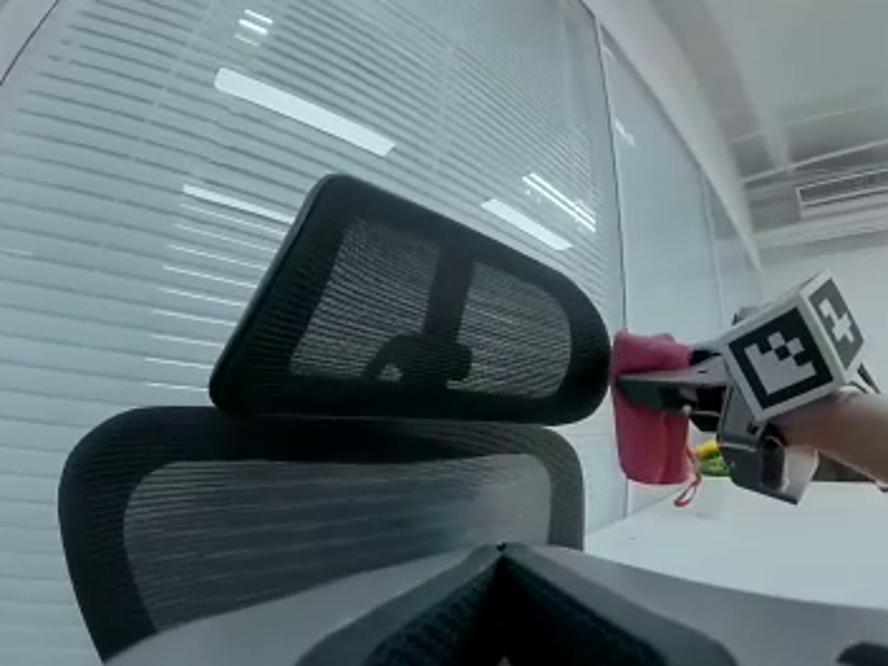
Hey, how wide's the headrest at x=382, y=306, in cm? It measures about 17.3cm.
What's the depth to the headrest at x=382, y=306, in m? Around 0.267m.
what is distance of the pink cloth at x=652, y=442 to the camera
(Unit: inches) Somewhere near 13.0in.
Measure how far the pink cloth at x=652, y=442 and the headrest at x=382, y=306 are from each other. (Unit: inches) Around 10.4in.
